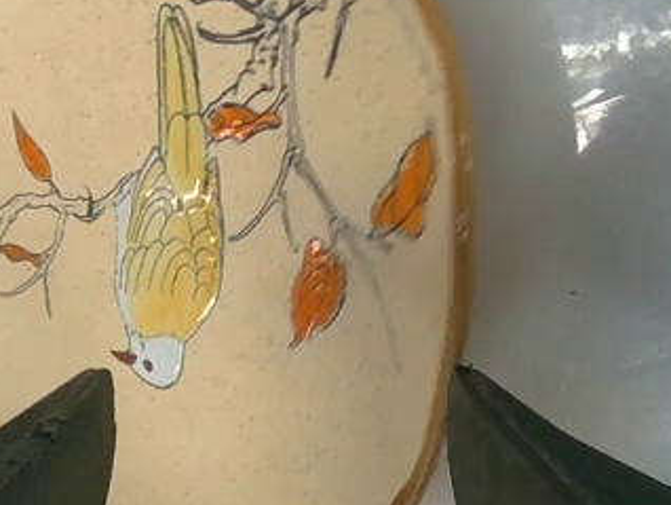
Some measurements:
the point at (47, 241)-the point at (220, 186) closer to camera - the point at (220, 186)
closer to camera (the point at (60, 43) vs the point at (549, 206)) - the point at (549, 206)
nearer item, the point at (146, 419) vs the point at (416, 396) - the point at (416, 396)
the point at (357, 87) depth from viewpoint - 18 cm
d(the point at (220, 186), the point at (416, 396)) - 7 cm
